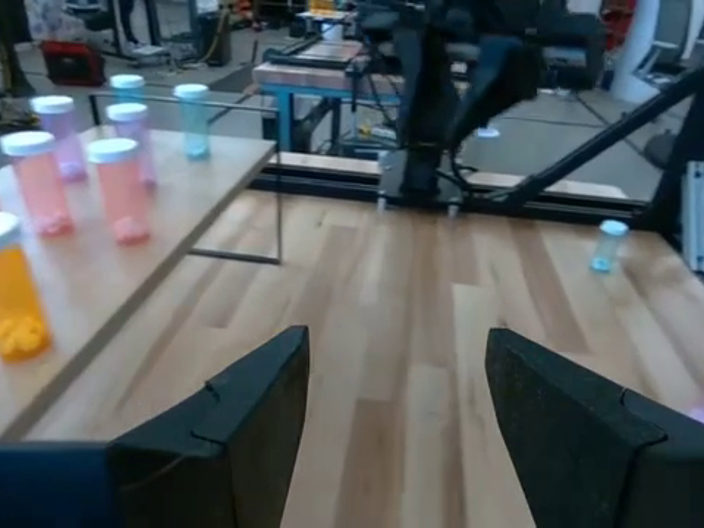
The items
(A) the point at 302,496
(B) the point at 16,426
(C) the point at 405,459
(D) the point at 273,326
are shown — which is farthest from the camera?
(D) the point at 273,326

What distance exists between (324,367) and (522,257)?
0.33 meters

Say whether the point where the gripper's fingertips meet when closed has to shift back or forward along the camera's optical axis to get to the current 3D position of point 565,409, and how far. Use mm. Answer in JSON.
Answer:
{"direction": "back", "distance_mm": 36}

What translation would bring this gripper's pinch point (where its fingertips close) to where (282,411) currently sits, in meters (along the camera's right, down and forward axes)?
(-0.024, 0.004, -0.030)

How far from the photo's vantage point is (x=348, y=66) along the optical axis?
1738 millimetres

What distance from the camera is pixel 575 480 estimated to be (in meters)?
0.07

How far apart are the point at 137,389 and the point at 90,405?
3.6 centimetres

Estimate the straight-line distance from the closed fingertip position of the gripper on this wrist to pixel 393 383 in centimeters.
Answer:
32.1

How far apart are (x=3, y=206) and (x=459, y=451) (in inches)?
14.94

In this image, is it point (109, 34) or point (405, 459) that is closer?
point (405, 459)

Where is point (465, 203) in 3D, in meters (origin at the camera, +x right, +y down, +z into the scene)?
(0.172, -0.092, 0.715)

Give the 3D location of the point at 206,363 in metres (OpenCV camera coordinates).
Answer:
(-0.131, 0.089, 0.430)

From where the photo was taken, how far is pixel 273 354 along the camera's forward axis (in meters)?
0.09

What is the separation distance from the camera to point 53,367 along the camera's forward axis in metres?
0.22

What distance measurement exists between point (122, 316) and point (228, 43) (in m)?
5.79

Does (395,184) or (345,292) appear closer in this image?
(345,292)

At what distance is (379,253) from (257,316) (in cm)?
19.0

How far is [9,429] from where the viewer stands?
188 mm

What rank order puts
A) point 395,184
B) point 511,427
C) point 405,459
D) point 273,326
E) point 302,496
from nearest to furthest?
point 511,427 → point 302,496 → point 405,459 → point 273,326 → point 395,184

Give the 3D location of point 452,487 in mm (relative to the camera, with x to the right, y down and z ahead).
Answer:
(72, 160, 334)

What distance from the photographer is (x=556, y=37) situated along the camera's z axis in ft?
1.11

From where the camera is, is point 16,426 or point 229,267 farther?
point 229,267

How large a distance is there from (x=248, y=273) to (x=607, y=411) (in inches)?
20.20

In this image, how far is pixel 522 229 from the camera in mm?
685

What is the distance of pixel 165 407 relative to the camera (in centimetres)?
38.6

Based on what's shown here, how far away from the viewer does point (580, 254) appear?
62.8cm

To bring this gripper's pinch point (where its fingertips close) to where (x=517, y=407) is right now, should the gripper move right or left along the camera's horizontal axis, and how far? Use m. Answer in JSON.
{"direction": "right", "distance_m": 0.019}
